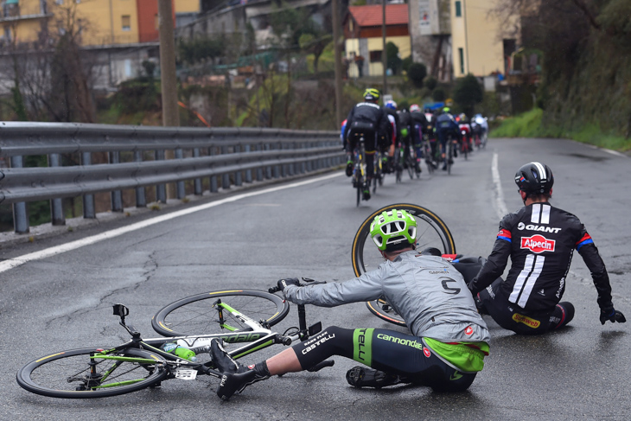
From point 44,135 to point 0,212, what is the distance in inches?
741

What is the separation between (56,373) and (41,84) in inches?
1653

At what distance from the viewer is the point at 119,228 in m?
9.91

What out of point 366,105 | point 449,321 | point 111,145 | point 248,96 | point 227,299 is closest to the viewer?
point 449,321

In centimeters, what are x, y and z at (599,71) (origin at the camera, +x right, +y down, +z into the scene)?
(1556, -762, 4519)

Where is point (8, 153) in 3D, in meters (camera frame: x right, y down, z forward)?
(-3.10, -0.57, 8.31)

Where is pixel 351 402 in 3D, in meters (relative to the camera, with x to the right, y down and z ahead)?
(0.18, 0.96, 4.14)

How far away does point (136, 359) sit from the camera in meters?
4.27

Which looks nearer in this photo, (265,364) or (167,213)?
(265,364)

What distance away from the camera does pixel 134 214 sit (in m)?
11.4

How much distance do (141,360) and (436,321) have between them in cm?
154

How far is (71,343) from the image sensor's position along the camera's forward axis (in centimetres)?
501

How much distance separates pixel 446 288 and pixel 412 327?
28 cm

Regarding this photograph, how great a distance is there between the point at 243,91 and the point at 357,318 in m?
70.1

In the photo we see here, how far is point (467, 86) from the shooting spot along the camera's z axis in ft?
255

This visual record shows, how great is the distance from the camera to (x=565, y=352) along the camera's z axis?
16.4ft

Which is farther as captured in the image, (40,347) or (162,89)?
(162,89)

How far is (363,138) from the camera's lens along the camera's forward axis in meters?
13.6

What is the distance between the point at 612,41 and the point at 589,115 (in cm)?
486

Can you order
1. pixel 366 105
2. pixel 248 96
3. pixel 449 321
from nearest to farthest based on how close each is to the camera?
pixel 449 321 < pixel 366 105 < pixel 248 96

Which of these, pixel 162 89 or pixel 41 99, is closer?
pixel 162 89

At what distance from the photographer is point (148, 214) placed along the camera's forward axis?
11555mm

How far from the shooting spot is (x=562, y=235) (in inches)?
207
